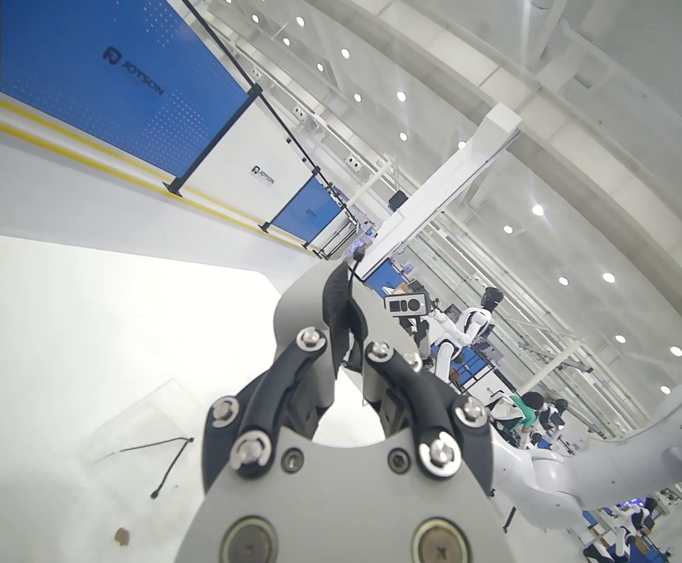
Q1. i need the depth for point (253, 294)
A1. Around 66.2 centimetres.

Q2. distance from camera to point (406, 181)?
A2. Around 561.0 centimetres.

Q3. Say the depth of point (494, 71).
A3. Around 309.0 centimetres.

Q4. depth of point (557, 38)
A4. Around 238.5 centimetres.

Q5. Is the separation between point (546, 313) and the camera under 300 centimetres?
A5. Nope.

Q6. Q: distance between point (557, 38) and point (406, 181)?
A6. Around 338.4 centimetres.

